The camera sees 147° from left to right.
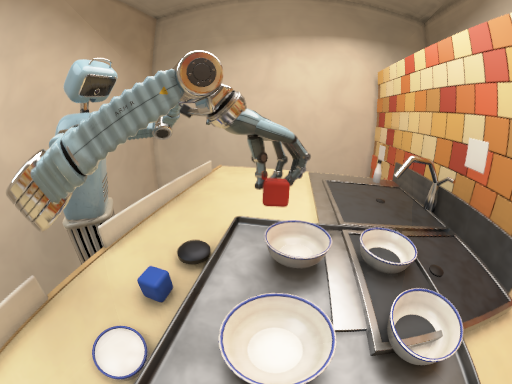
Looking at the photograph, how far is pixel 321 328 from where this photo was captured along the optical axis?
225mm

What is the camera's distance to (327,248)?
37.8cm

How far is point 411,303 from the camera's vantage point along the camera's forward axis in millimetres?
241

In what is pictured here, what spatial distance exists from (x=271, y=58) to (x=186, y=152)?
1.272m

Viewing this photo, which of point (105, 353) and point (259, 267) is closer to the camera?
point (105, 353)

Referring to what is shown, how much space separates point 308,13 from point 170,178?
89.56 inches

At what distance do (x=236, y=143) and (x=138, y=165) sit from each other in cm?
106.7

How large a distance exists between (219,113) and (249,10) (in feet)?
6.465

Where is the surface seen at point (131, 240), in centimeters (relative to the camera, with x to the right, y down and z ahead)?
(-34.9, 13.6, 47.3)

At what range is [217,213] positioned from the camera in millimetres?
652

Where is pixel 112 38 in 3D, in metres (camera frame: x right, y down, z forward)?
(-1.280, -1.369, 1.068)

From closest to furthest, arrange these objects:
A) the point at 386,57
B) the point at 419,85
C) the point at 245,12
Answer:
the point at 419,85, the point at 386,57, the point at 245,12

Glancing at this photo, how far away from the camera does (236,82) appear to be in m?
1.660

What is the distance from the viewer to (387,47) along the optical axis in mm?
1236

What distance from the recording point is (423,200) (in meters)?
0.696

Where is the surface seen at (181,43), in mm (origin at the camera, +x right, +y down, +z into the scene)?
(-779, -1554, 1581)

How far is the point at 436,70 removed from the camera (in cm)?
57.7

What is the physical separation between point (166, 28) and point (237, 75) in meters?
1.103

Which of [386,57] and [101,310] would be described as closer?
[101,310]

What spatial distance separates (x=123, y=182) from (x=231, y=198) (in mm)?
1480

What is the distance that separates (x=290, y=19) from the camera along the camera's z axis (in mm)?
1339

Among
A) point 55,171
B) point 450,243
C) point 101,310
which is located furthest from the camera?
point 450,243

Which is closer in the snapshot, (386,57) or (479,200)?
(479,200)
